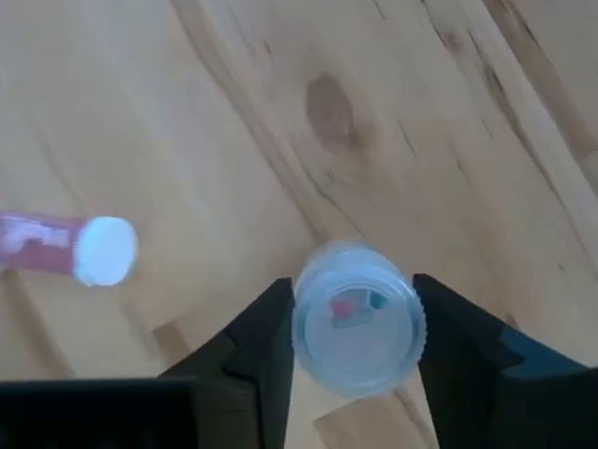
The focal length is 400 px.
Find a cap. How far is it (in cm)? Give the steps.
Position in the image: (105, 247)
Edges: (104, 217), (104, 284)
Span in pixels = 284 − 217 = 67 px
Actual span ≈ 2.6 cm
Distance from the camera = focal length × actual span / span in pixels = 400 × 2.6 / 67 = 15.5 cm
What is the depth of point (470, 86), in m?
0.14
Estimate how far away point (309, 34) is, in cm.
15.3
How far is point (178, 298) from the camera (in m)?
0.17
